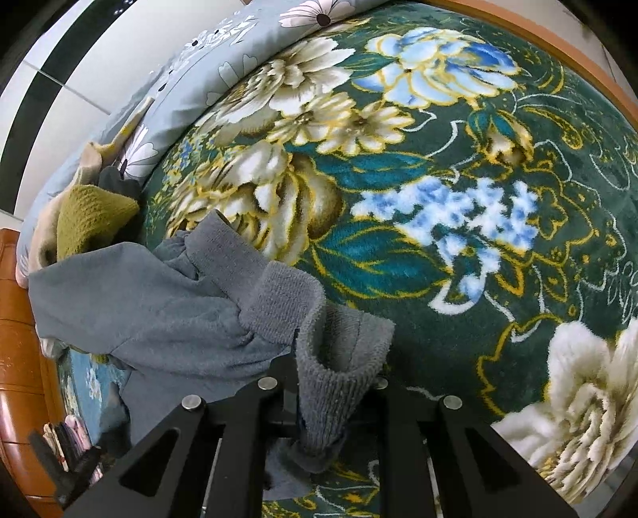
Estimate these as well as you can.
[INFO] the spot at pixel (479, 254) z-depth: 13 centimetres
[INFO] extra depth of the spot at pixel (394, 232) over the spot at pixel (503, 274): 4 centimetres
[INFO] d(the spot at pixel (394, 232), the spot at pixel (402, 190)): 3 centimetres
[INFO] the spot at pixel (503, 274) ↔ the spot at pixel (479, 254) distance: 2 centimetres
[INFO] farther from camera (the spot at pixel (337, 190) vs the spot at pixel (171, 110)): the spot at pixel (171, 110)
